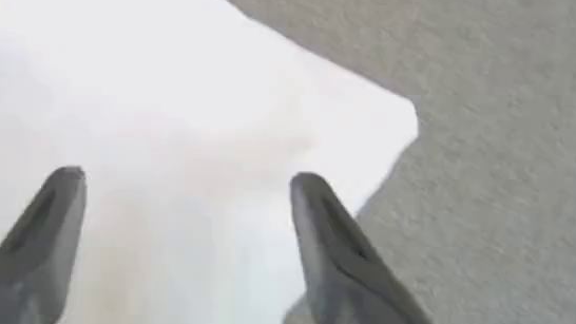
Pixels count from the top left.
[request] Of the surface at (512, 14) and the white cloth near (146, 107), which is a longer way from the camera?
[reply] the surface at (512, 14)
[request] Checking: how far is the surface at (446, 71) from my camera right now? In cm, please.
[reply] about 21.6 cm
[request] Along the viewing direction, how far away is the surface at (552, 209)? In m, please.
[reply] about 0.210 m
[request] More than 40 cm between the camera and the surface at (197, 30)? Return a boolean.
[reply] false
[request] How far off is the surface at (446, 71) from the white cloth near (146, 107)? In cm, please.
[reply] about 11.6 cm
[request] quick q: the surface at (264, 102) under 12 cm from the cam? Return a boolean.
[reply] false
